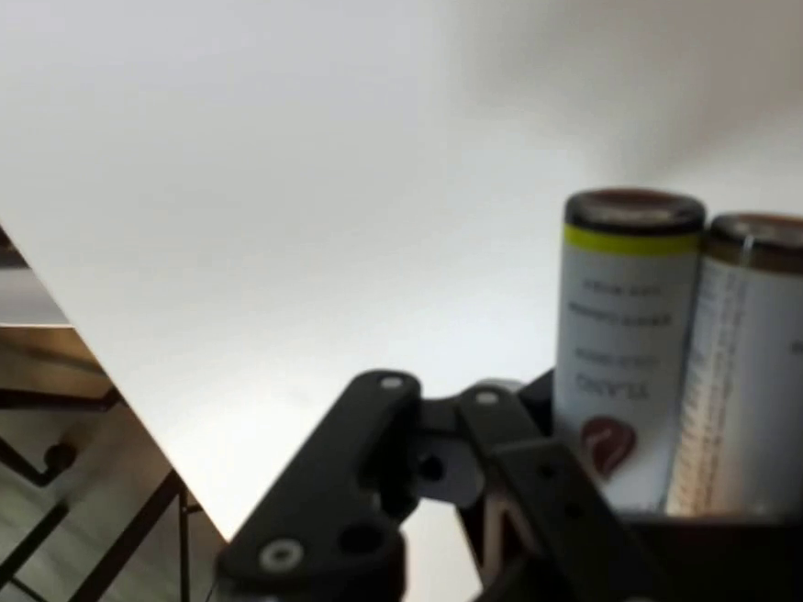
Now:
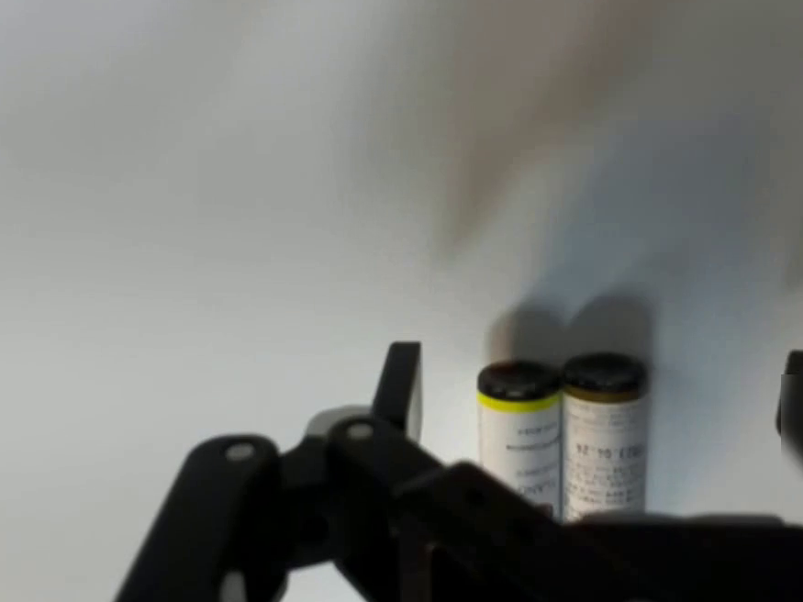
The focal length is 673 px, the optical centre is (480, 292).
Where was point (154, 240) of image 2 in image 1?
out of view
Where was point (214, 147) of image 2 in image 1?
out of view
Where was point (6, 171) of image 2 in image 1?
out of view
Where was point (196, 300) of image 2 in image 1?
out of view
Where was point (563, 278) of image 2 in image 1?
out of view
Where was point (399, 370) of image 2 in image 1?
on the gripper
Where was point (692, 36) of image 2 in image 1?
out of view
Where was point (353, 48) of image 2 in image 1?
out of view
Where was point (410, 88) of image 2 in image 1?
out of view
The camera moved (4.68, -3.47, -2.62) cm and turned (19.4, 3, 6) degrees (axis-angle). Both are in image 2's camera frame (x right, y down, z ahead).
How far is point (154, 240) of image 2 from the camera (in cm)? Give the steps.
In image 1: out of view, so can't triangulate
Depth by eye ≈ 20.7 cm
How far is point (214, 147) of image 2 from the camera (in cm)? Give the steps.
In image 1: out of view, so can't triangulate
Depth by eye ≈ 19.8 cm
